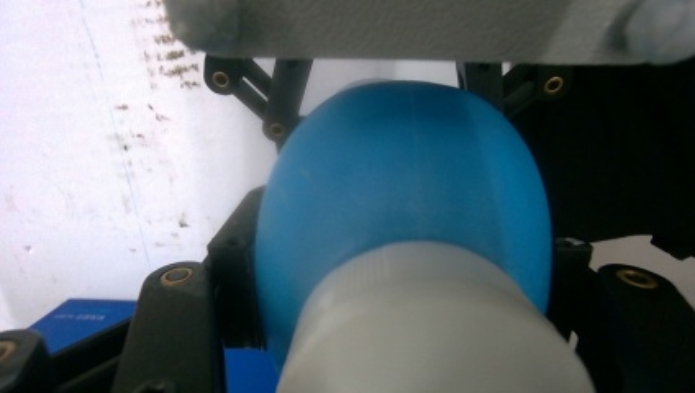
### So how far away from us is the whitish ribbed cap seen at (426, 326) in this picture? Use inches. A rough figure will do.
It's roughly 2 inches from the lens.

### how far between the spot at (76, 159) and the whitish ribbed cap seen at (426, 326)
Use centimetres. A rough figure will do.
About 34 centimetres.

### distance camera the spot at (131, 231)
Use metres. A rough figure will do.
Approximately 0.31 metres.

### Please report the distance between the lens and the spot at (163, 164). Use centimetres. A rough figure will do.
It's about 29 centimetres away.

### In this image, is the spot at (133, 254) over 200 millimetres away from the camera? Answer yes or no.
yes

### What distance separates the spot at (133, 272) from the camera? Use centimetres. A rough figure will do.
Maybe 32 centimetres.

